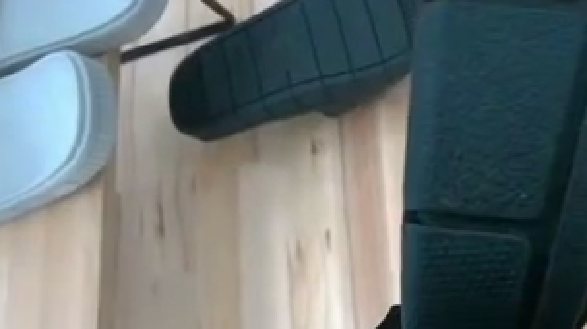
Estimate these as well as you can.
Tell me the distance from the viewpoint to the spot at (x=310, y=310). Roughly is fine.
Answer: about 48 cm
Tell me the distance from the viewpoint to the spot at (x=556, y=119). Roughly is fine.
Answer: about 6 cm
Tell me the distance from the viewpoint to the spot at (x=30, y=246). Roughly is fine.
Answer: about 43 cm
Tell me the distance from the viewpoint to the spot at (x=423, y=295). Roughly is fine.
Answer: about 7 cm
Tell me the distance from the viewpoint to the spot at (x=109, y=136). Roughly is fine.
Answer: about 39 cm
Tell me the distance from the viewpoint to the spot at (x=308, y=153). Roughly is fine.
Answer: about 53 cm
